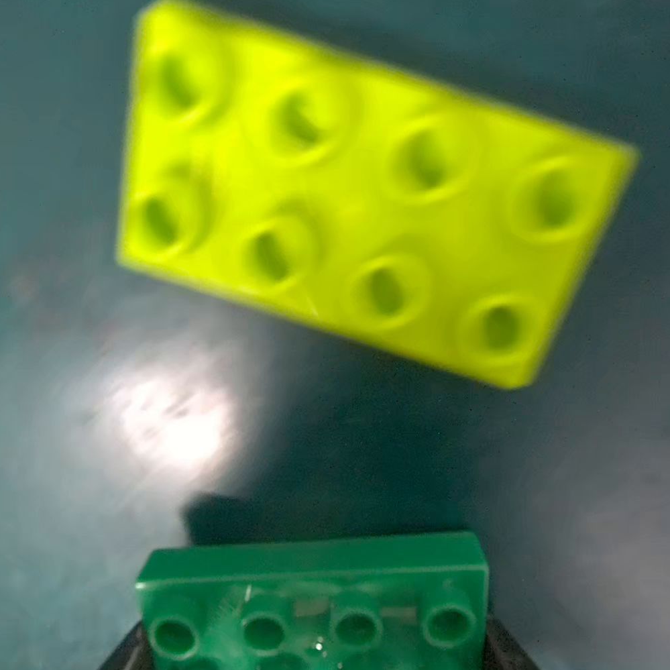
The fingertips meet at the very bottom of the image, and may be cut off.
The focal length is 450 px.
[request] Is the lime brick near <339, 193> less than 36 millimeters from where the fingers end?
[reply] No
